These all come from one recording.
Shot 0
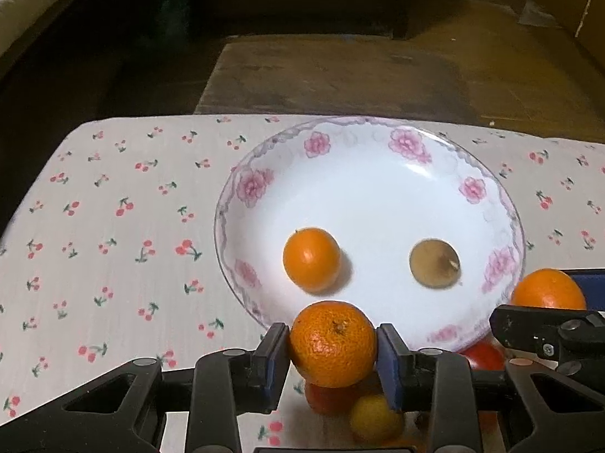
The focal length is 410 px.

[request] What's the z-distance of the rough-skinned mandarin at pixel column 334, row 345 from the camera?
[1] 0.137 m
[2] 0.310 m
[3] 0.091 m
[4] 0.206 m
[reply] 1
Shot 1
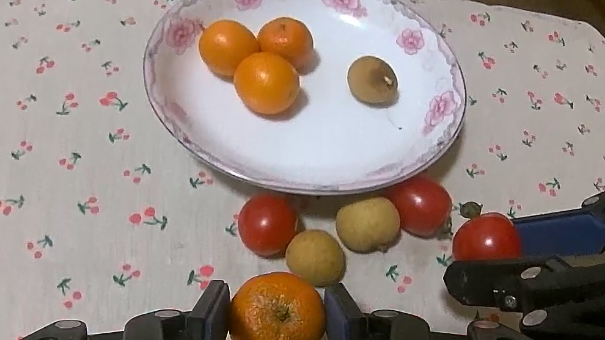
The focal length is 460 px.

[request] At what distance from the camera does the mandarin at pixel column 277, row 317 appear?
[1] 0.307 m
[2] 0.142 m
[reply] 2
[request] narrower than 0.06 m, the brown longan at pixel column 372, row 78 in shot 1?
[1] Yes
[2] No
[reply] 1
